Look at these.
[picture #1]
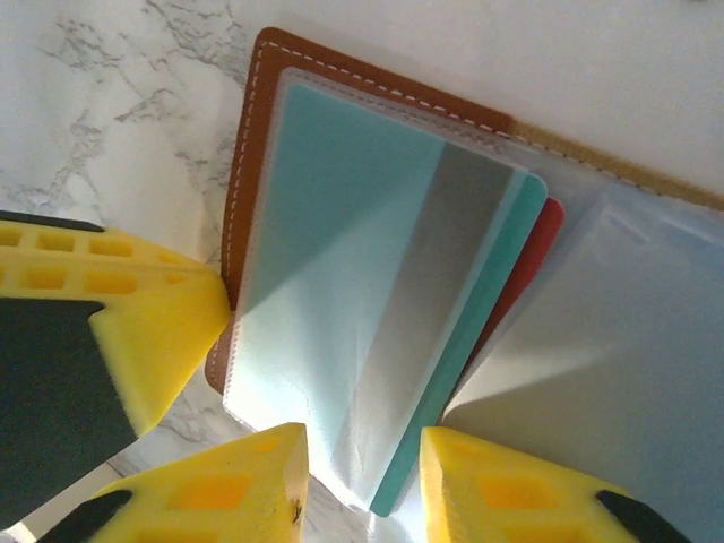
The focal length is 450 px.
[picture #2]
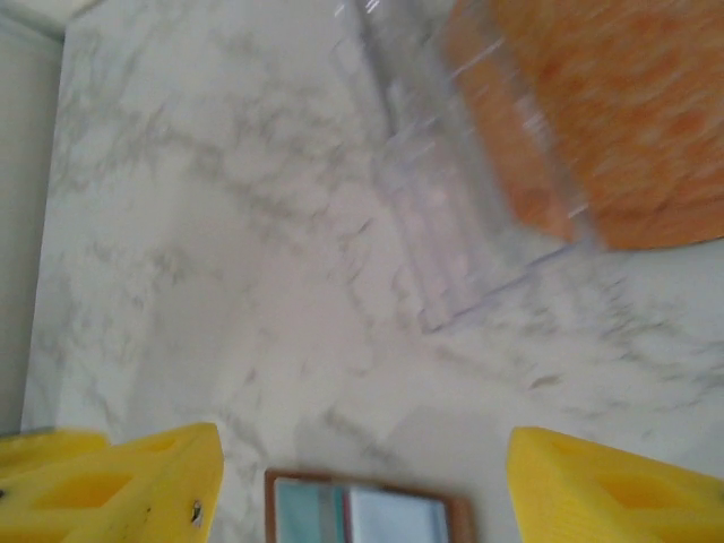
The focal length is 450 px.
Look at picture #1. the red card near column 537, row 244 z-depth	7.5 centimeters
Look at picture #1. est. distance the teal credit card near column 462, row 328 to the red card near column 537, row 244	2.0 centimeters
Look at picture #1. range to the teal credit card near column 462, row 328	8.3 centimeters
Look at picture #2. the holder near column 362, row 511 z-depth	27.2 centimeters
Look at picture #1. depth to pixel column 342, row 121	8.7 centimeters
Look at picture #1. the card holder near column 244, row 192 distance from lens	11.0 centimeters
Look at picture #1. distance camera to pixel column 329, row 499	13.1 centimeters
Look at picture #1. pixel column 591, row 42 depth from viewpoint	6.8 centimeters
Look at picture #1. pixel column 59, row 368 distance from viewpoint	8.7 centimeters
